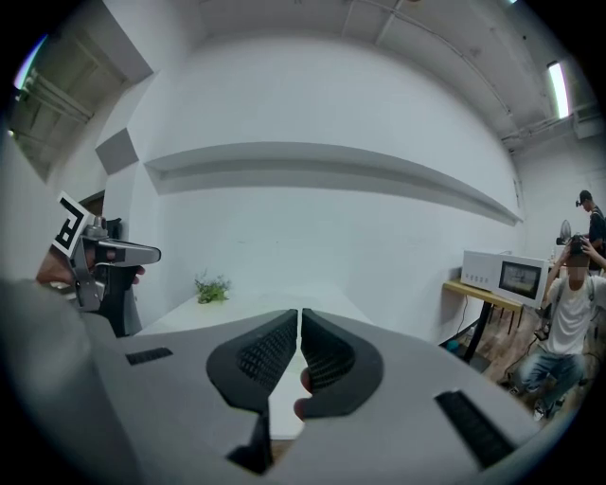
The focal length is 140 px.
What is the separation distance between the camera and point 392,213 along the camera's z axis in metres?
0.775

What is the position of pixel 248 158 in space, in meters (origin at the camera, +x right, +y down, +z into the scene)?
(-0.292, -0.428, 0.666)

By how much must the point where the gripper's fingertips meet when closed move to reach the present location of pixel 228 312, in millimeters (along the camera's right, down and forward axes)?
(-309, 250, 415)

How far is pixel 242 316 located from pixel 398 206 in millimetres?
1010

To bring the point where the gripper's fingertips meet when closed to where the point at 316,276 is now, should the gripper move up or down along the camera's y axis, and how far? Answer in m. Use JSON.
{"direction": "down", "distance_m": 0.135}

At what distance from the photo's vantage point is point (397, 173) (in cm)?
78.0

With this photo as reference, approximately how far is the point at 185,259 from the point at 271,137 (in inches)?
30.04

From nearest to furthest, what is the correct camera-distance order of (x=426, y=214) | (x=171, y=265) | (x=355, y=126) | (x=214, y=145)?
(x=214, y=145) → (x=355, y=126) → (x=171, y=265) → (x=426, y=214)

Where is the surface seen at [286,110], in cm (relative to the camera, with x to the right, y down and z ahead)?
(-8.5, -62.2, 54.4)

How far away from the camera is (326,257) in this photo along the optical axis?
73.2cm

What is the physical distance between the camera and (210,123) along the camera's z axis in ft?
1.658

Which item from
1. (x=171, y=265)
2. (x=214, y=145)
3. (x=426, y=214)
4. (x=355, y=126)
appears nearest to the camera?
(x=214, y=145)

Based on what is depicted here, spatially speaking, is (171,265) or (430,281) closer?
(171,265)

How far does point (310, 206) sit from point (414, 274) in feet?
2.654

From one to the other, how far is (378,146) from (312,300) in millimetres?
830

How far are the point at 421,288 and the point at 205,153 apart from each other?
5.044 feet

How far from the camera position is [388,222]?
0.772m

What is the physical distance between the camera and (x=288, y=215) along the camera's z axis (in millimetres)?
712

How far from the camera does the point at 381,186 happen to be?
76.7 cm

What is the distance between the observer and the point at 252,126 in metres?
0.529

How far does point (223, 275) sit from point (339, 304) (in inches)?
23.29

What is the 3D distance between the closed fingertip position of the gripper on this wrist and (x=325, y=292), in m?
0.675

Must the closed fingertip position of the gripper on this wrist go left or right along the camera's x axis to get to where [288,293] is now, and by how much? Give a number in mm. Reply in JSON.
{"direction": "left", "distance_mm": 75}

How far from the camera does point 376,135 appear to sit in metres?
0.591

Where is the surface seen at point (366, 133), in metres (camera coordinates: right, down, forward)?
(0.315, -0.536, 0.585)

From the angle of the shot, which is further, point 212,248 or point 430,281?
point 430,281

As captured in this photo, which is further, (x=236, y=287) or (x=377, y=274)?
(x=377, y=274)
